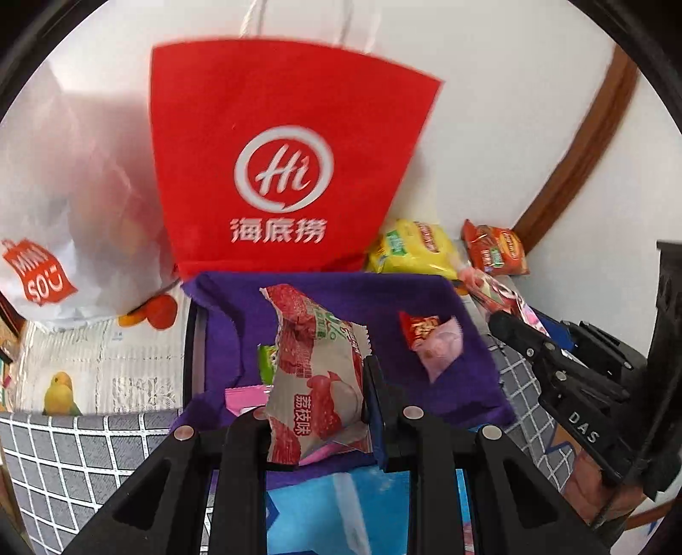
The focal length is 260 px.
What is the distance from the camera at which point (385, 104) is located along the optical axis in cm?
16.7

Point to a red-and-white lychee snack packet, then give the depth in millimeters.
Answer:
(320, 367), 90 millimeters

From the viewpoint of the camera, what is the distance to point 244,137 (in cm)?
16.8

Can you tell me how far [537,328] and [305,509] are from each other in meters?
0.235

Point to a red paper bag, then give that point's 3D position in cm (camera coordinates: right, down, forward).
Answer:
[281, 171], at (-4.6, -10.7, 20.3)

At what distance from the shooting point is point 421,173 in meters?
0.364

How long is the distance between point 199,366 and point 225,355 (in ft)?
0.098

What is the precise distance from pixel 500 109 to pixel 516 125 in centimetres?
5.7

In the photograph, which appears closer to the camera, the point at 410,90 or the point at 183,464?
the point at 183,464

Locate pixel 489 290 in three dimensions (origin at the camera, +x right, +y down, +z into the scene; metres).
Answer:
(0.098, -0.004, 0.148)

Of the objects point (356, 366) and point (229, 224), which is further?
point (229, 224)

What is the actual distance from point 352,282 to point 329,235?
7.1 cm

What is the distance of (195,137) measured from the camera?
15.2cm

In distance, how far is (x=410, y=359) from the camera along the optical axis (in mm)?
294

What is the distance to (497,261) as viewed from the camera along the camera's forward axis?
44.6cm

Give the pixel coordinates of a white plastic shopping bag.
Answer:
[64, 214]

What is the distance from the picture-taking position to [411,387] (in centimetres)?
27.3

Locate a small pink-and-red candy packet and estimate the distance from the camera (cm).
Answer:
(431, 342), 28.4 cm

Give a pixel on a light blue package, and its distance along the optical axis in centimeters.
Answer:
(337, 508), 18.1 centimeters

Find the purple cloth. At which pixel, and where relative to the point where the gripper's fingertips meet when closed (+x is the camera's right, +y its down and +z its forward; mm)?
(333,295), offset (-3, -37, 188)

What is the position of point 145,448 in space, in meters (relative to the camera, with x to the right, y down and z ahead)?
(-0.173, 0.138, 0.161)

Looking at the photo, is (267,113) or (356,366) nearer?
(356,366)

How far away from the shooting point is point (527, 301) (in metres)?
0.546
